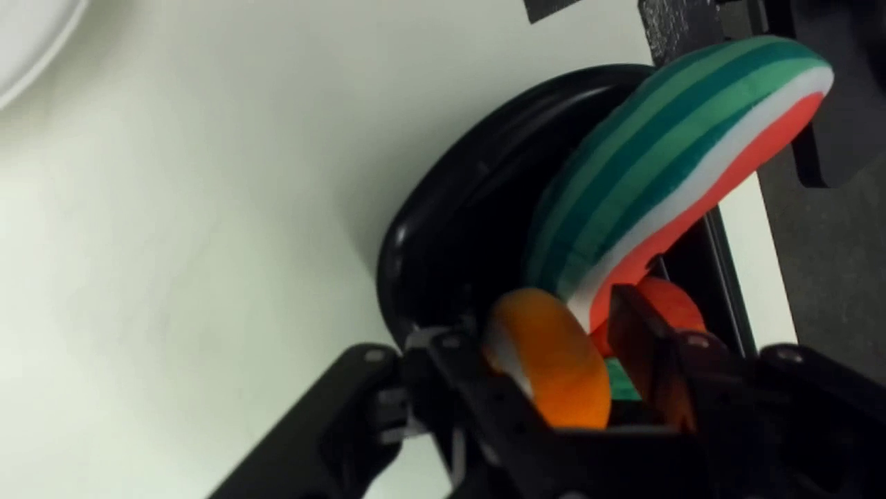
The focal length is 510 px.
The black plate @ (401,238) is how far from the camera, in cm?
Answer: Around 16.1 centimeters.
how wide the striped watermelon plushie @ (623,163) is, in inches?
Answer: Around 1.7 inches across.
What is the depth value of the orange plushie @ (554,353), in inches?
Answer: The depth is 6.0 inches.
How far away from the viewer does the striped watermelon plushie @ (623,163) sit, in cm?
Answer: Approximately 15.7 centimeters.
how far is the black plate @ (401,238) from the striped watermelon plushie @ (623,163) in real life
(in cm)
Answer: roughly 7.3 centimeters
